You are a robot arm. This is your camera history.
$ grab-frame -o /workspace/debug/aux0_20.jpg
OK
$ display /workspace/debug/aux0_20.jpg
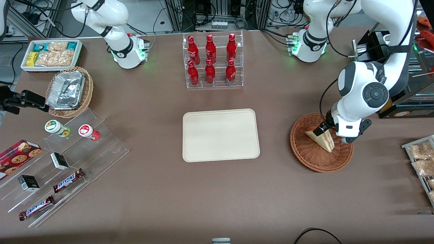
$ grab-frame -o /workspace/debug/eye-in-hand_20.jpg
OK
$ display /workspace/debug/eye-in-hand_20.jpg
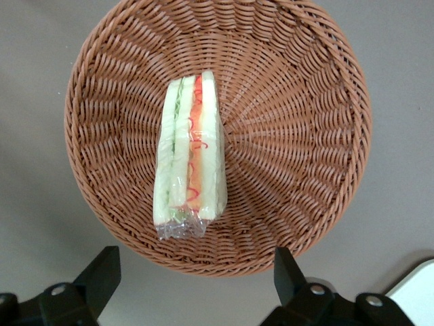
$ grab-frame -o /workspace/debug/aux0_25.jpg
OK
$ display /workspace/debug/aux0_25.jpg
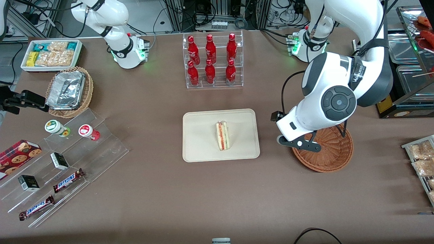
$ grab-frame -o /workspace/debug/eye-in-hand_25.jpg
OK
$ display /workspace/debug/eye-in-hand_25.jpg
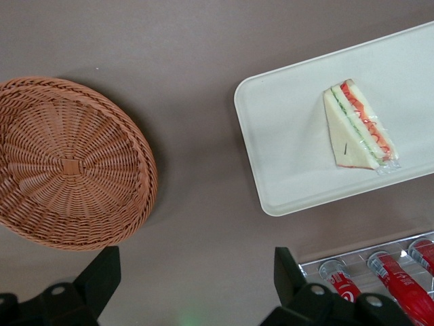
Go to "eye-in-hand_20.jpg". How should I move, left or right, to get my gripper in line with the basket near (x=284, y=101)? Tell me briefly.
Right, no doubt.
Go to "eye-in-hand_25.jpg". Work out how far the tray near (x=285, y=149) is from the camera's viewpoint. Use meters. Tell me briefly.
I'd estimate 0.467 m.
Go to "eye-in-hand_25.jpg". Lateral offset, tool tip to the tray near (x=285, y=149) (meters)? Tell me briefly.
About 0.132 m right.
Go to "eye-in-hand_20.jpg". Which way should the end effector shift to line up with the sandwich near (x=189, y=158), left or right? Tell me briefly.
That's left.
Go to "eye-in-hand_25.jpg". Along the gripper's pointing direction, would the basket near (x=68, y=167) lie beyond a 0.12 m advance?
yes
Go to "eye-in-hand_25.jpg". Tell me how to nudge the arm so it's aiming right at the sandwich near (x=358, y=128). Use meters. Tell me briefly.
The offset is 0.224 m right and 0.071 m up.
